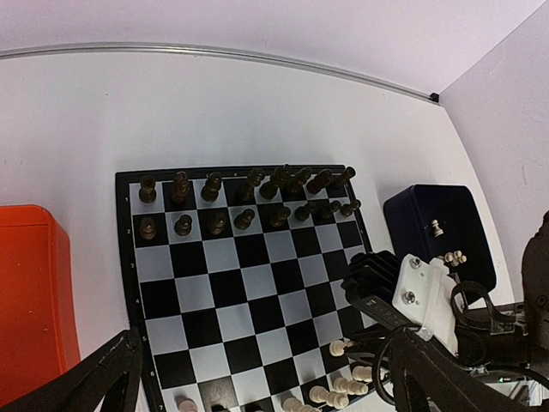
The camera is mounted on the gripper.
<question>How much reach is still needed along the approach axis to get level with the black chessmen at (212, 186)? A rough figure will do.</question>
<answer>18 centimeters</answer>
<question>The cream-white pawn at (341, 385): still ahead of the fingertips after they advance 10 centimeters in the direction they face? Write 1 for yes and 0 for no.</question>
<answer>0</answer>
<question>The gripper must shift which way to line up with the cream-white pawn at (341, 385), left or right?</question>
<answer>right</answer>
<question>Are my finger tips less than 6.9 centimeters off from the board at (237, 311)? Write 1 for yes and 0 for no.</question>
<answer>0</answer>
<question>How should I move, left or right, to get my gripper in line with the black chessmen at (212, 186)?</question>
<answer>left</answer>
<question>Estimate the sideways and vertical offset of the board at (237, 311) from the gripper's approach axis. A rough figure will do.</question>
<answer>3 centimeters to the left / 11 centimeters down</answer>
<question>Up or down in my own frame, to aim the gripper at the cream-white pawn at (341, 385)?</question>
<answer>down</answer>
